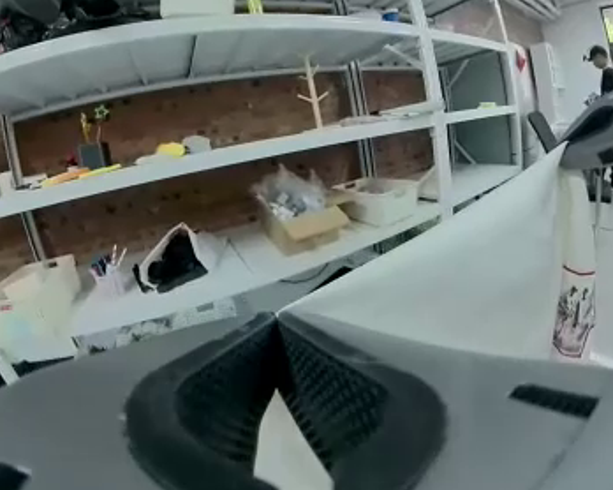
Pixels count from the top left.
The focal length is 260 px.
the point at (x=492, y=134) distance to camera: 5.6 feet
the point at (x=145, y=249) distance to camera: 4.1 feet
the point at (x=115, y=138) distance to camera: 3.3 feet
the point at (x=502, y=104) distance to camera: 5.0 feet
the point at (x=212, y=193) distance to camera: 4.3 feet
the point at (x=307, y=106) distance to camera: 4.7 feet
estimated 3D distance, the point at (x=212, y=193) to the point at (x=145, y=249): 1.5 feet
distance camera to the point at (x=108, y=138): 3.3 feet
